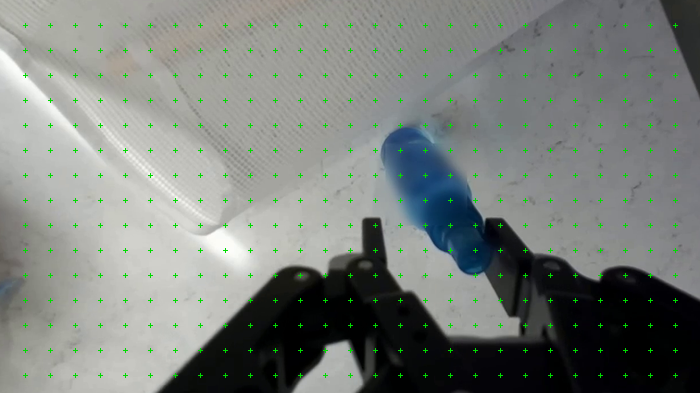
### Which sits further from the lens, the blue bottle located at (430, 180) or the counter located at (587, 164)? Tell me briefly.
The counter lies farther out.

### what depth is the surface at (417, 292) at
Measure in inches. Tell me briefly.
Close to 12.2 inches.

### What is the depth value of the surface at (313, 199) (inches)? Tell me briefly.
Estimated at 10.7 inches.

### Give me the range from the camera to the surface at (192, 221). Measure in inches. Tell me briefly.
The camera is 9.7 inches from the surface at (192, 221).

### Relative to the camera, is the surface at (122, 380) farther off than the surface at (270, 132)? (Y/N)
Y

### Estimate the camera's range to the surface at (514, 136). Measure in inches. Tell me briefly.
10.5 inches or so.

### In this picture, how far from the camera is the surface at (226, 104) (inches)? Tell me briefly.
Around 9.6 inches.

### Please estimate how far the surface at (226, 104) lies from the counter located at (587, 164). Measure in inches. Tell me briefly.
Estimated: 9.3 inches.

